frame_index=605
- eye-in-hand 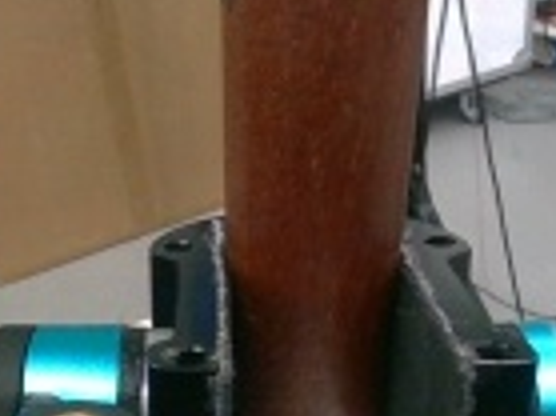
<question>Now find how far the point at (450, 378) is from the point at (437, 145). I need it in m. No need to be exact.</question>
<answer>2.4</answer>
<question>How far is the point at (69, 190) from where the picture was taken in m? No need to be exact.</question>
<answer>1.9</answer>
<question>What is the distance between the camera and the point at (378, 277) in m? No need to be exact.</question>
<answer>0.1</answer>
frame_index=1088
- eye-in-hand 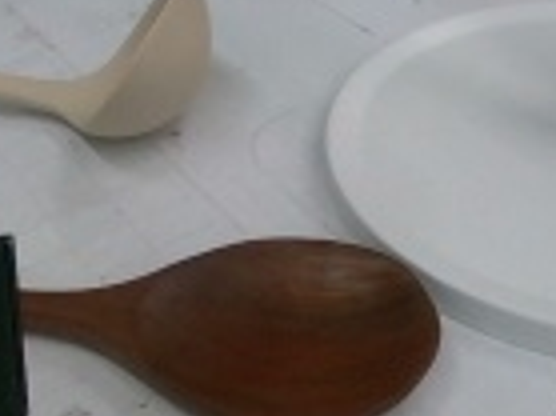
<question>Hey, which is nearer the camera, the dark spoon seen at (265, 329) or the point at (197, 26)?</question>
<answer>dark spoon seen at (265, 329)</answer>
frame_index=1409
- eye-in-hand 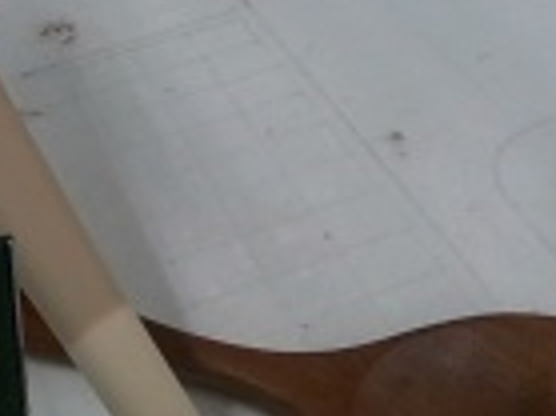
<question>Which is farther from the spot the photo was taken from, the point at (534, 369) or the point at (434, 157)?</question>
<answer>point at (434, 157)</answer>
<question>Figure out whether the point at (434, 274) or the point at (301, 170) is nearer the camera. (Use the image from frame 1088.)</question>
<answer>point at (434, 274)</answer>
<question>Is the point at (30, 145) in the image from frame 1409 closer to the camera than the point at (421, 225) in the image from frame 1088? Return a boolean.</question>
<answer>true</answer>
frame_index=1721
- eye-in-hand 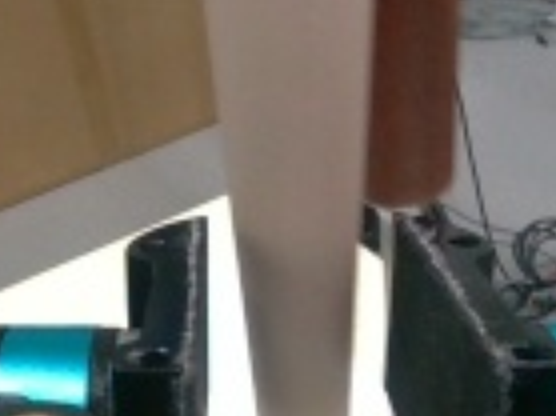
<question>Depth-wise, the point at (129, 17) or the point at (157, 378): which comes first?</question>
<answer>point at (157, 378)</answer>
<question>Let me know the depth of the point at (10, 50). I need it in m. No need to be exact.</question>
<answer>1.8</answer>
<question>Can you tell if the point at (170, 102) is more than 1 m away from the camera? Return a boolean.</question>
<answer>true</answer>
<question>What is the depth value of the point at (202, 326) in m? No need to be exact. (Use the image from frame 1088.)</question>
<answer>0.3</answer>
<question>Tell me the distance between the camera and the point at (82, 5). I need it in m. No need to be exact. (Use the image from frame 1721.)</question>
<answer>1.9</answer>
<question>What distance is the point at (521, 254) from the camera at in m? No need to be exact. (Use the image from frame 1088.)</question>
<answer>0.3</answer>
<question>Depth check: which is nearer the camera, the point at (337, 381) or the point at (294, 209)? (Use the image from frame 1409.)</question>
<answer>point at (337, 381)</answer>
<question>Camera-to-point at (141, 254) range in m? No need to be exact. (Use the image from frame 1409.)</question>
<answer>0.3</answer>
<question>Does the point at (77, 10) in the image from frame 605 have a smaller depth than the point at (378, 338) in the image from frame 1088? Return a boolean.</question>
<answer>false</answer>
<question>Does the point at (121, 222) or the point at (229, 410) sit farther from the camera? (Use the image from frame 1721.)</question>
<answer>point at (121, 222)</answer>
